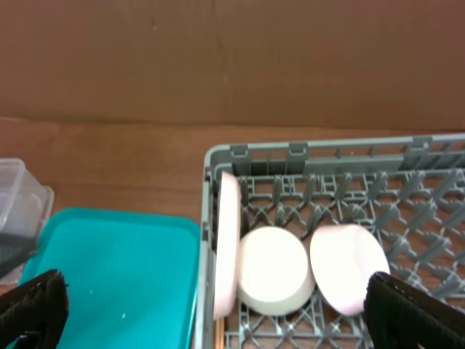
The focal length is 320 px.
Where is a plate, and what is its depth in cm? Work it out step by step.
Position in the image: (228, 241)
Endpoints: (223, 317), (232, 175)
Apparent span = √((232 − 223)² + (317 − 175)²) = 142 px
Real span ≈ 15.6 cm
Depth = focal length × real span ÷ apparent span = 320 × 15.6 ÷ 142 = 35.2 cm
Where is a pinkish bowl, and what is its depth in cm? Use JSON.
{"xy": [349, 267], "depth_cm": 38.4}
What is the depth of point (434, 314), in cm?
6.7
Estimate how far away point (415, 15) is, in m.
0.43
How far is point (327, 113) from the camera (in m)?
0.62
